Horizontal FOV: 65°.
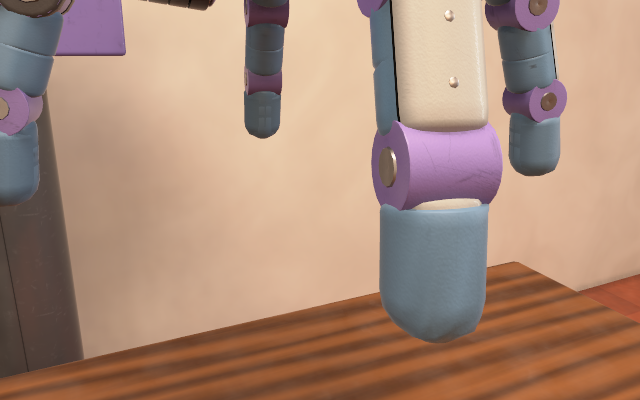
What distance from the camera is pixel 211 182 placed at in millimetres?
1463

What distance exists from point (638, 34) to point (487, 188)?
2484 millimetres

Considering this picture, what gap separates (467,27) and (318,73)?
146.0 cm

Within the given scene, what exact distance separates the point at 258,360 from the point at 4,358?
1.646 feet

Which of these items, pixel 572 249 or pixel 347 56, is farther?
pixel 572 249

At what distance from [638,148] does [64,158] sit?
7.787 ft

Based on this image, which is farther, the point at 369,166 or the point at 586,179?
the point at 586,179

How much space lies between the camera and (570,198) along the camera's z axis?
221.4 cm

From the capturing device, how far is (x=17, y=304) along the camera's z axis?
2.557ft

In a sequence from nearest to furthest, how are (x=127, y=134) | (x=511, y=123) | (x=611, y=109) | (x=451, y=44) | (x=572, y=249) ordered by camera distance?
(x=451, y=44)
(x=511, y=123)
(x=127, y=134)
(x=611, y=109)
(x=572, y=249)

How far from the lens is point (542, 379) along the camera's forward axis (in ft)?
1.785

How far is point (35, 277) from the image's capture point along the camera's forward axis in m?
0.784

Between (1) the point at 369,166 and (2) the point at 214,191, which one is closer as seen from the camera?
(2) the point at 214,191

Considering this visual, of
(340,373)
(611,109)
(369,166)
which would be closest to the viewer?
(340,373)

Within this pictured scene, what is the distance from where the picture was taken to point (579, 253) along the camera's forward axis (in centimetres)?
236.1

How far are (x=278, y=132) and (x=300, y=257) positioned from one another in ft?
1.415

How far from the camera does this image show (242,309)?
1.634m

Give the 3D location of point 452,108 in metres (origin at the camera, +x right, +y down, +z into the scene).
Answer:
(0.025, -0.017, 0.094)

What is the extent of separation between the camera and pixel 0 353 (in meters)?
0.800

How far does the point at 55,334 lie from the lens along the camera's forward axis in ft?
2.721

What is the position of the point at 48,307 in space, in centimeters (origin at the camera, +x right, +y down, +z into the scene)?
(-43.7, 17.3, 81.0)

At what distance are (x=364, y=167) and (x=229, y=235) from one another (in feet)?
1.641

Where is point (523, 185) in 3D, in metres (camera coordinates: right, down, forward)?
(0.832, -0.059, 2.056)
